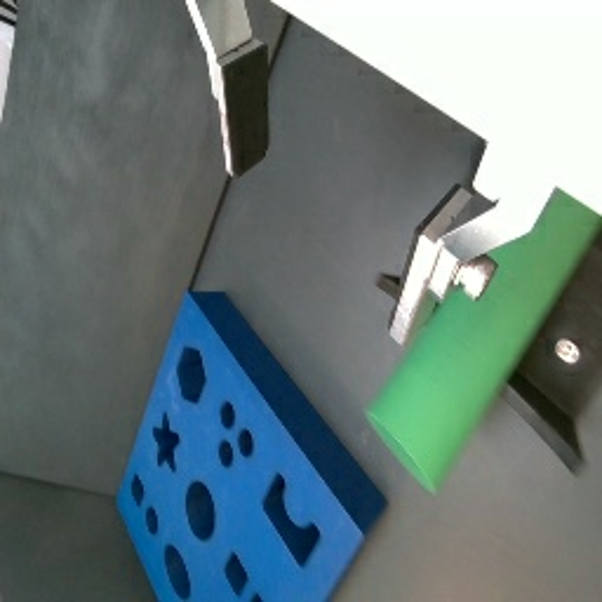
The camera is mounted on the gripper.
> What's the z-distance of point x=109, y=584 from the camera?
0.447 m
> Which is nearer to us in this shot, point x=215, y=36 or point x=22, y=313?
Point x=215, y=36
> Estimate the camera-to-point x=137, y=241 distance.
0.396 m
